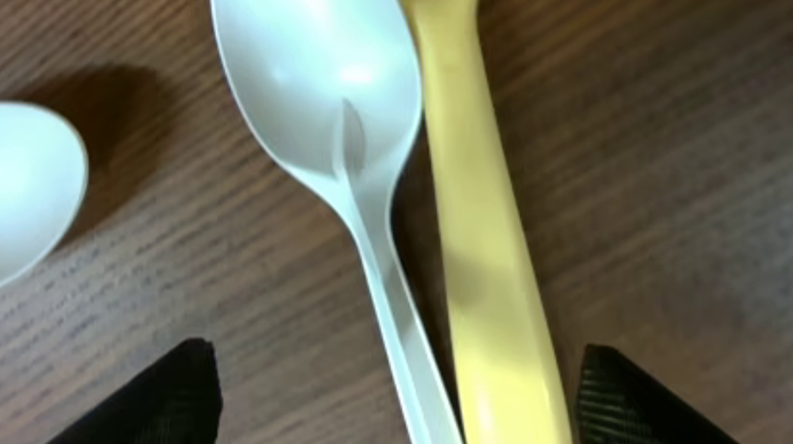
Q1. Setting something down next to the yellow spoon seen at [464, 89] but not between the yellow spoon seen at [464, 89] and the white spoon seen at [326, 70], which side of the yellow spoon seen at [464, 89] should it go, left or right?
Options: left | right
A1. right

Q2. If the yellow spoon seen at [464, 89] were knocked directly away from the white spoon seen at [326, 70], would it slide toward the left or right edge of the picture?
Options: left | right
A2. right

